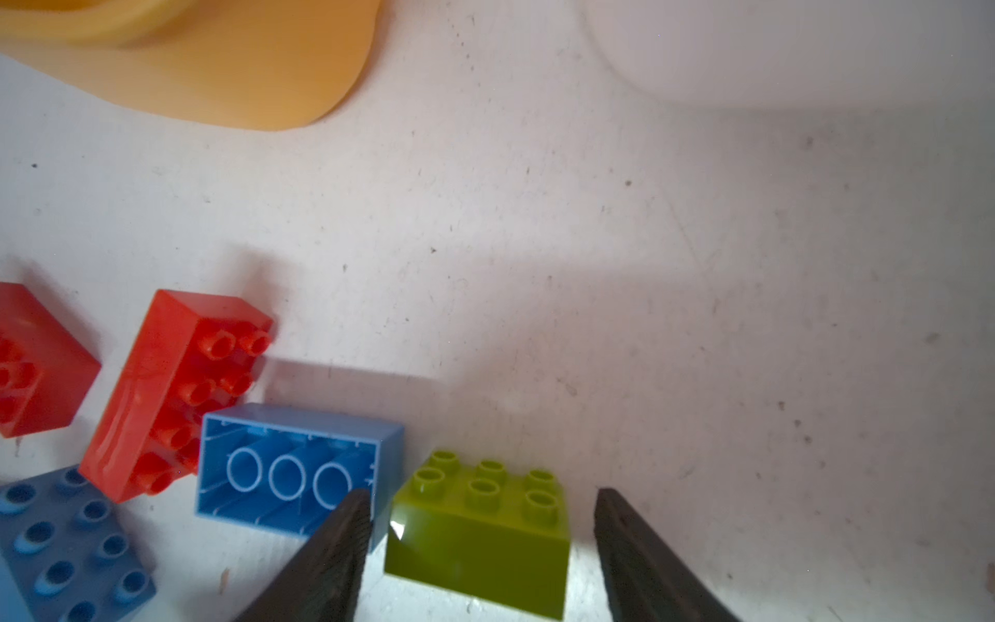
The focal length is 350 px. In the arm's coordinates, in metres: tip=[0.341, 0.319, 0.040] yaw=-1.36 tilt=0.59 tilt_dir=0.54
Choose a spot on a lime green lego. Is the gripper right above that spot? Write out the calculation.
Lime green lego: at (478, 534)
Going straight down, the gripper lands at: (476, 503)
Error right in the image ≈ 0.001 m
Error up in the image ≈ -0.006 m
Image right, in the arm's axes = (cos(yaw), sin(yaw)) = (cos(-1.36), sin(-1.36)) = (0.209, -0.978)
Image up, in the arm's axes = (-sin(yaw), cos(yaw)) = (0.978, 0.209)
Move = error right × image right + error up × image up = 0.001 × (0.209, -0.978) + (-0.006) × (0.978, 0.209) = (-0.006, -0.002) m
Goal = tip + move = (0.341, 0.319) + (-0.006, -0.002) = (0.335, 0.317) m
Distance to move = √((-0.006)² + (-0.002)²) = 0.006 m
Lined up (within 0.02 m)? 0.006 < 0.02, so yes
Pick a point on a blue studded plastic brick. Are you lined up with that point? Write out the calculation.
Blue studded plastic brick: at (74, 575)
Going straight down, the gripper lands at: (476, 503)
Error right in the image ≈ -0.152 m
Error up in the image ≈ -0.038 m
Image right, in the arm's axes = (cos(yaw), sin(yaw)) = (cos(-1.36), sin(-1.36)) = (0.209, -0.978)
Image up, in the arm's axes = (-sin(yaw), cos(yaw)) = (0.978, 0.209)
Move = error right × image right + error up × image up = -0.152 × (0.209, -0.978) + (-0.038) × (0.978, 0.209) = (-0.069, 0.141) m
Goal = tip + move = (0.341, 0.319) + (-0.069, 0.141) = (0.272, 0.460) m
Distance to move = √((-0.069)² + 0.141²) = 0.157 m
Lined up (within 0.02 m)? 0.157 ≥ 0.02, so no
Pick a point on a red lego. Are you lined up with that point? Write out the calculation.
Red lego: at (202, 340)
Going straight down, the gripper lands at: (476, 503)
Error right in the image ≈ -0.091 m
Error up in the image ≈ 0.042 m
Image right, in the arm's axes = (cos(yaw), sin(yaw)) = (cos(-1.36), sin(-1.36)) = (0.209, -0.978)
Image up, in the arm's axes = (-sin(yaw), cos(yaw)) = (0.978, 0.209)
Move = error right × image right + error up × image up = -0.091 × (0.209, -0.978) + 0.042 × (0.978, 0.209) = (0.022, 0.098) m
Goal = tip + move = (0.341, 0.319) + (0.022, 0.098) = (0.363, 0.417) m
Distance to move = √(0.022² + 0.098²) = 0.100 m
Lined up (within 0.02 m)? 0.100 ≥ 0.02, so no
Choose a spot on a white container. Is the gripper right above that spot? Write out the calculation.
White container: at (713, 53)
Going straight down, the gripper lands at: (476, 503)
Error right in the image ≈ 0.073 m
Error up in the image ≈ 0.127 m
Image right, in the arm's axes = (cos(yaw), sin(yaw)) = (cos(-1.36), sin(-1.36)) = (0.209, -0.978)
Image up, in the arm's axes = (-sin(yaw), cos(yaw)) = (0.978, 0.209)
Move = error right × image right + error up × image up = 0.073 × (0.209, -0.978) + 0.127 × (0.978, 0.209) = (0.139, -0.045) m
Goal = tip + move = (0.341, 0.319) + (0.139, -0.045) = (0.480, 0.274) m
Distance to move = √(0.139² + (-0.045)²) = 0.146 m
Lined up (within 0.02 m)? 0.146 ≥ 0.02, so no
